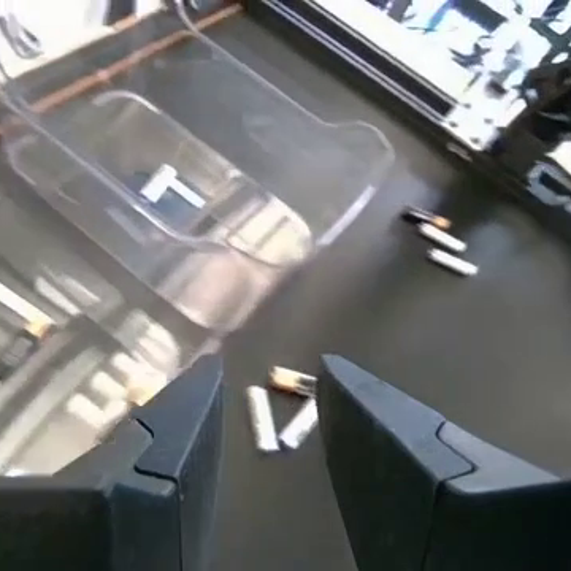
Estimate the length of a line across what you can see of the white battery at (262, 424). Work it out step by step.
Actual size ~ 4.3 cm
Endpoints: (255, 386), (268, 450)
Size in pixels = sqrt((268 - 255)**2 + (450 - 386)**2) = 65 px
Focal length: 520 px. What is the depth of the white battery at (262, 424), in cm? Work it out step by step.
Depth = focal length * actual size / size in pixels = 520 * 4.3 / 65 = 34.4 cm
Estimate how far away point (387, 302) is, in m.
0.435
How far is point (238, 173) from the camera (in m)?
0.463
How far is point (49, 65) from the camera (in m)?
0.445
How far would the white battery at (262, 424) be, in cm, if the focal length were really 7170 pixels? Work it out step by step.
Depth = focal length * actual size / size in pixels = 7170 * 4.3 / 65 = 474.3 cm
